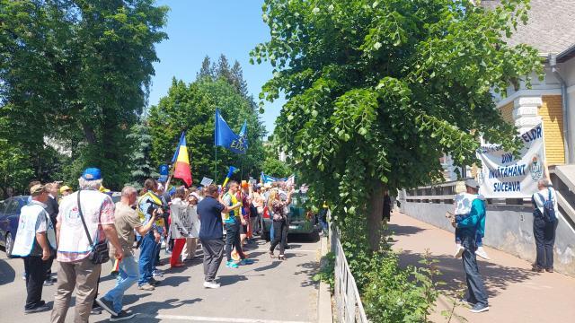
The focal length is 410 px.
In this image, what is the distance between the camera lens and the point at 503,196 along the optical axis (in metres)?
10.2

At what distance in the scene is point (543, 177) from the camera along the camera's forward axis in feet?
27.9

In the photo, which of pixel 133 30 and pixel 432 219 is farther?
pixel 133 30

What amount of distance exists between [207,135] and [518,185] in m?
33.8

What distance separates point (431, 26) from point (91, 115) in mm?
20742

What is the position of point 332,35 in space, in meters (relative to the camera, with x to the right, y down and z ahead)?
(0.71, -1.98, 6.34)

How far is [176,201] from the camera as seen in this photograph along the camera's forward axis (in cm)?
995

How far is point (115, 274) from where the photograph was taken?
848 cm

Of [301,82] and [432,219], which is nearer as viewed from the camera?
[301,82]

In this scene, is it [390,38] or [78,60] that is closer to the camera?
[390,38]

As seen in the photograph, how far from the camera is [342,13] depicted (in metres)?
6.02

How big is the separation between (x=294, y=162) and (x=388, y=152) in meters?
1.55

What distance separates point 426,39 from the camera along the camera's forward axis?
6.35 metres

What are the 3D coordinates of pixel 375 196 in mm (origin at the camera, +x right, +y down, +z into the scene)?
(1527, 612, 6992)

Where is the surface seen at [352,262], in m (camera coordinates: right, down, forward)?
(0.96, 1.49, 5.96)

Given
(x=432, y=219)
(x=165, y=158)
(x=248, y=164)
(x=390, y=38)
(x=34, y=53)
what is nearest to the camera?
(x=390, y=38)

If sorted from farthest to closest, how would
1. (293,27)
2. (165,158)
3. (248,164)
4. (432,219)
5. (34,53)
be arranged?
1. (248,164)
2. (165,158)
3. (34,53)
4. (432,219)
5. (293,27)

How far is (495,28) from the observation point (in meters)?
5.93

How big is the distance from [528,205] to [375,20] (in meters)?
6.27

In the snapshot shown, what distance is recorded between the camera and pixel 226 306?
641 centimetres

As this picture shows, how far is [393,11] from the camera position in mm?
5777

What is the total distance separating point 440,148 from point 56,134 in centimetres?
2436

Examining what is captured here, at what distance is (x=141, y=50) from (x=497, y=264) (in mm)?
21956
